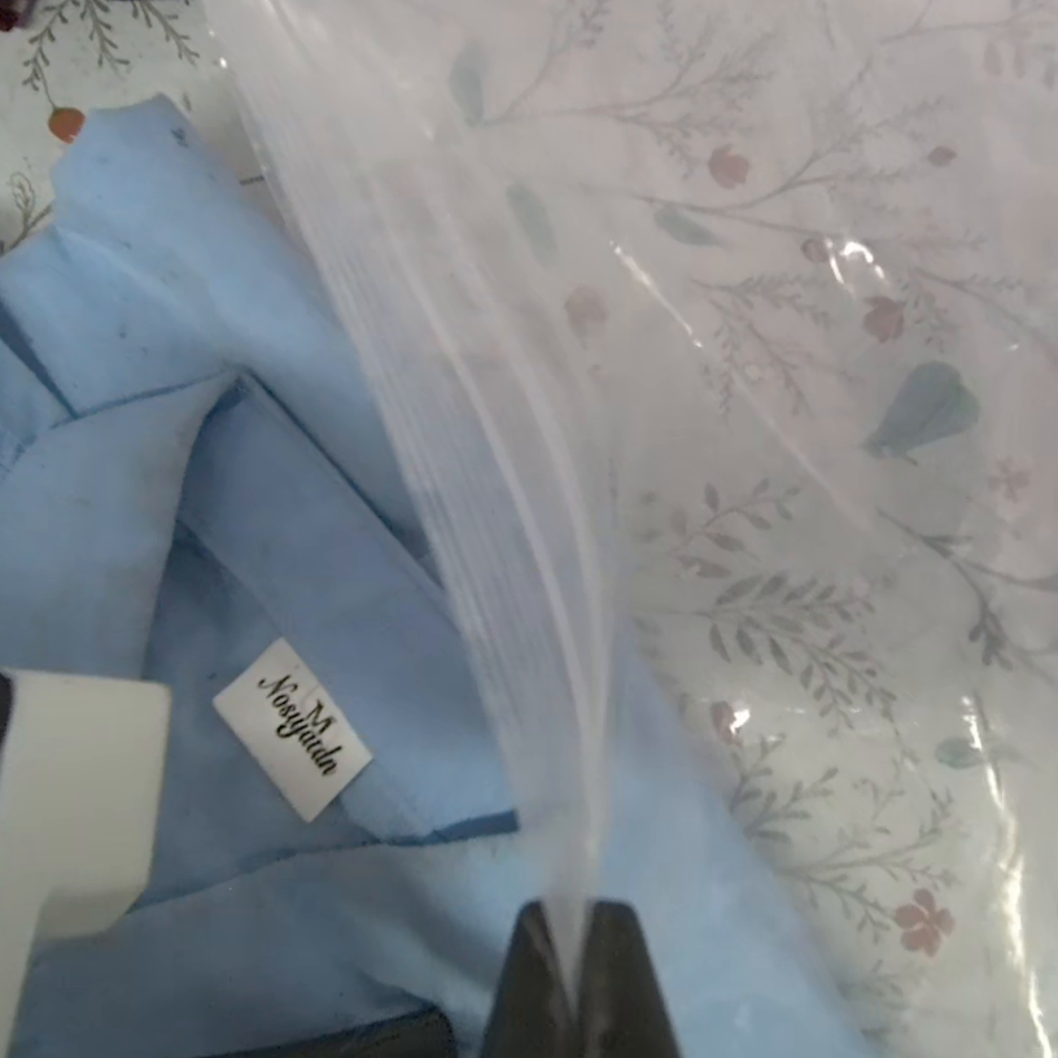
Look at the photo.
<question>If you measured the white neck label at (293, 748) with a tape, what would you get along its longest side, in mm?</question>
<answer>It measures roughly 30 mm.</answer>
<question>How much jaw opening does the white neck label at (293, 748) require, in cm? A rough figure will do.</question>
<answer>Probably around 2 cm.</answer>
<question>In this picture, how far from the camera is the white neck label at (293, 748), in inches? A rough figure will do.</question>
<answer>It's 7 in away.</answer>
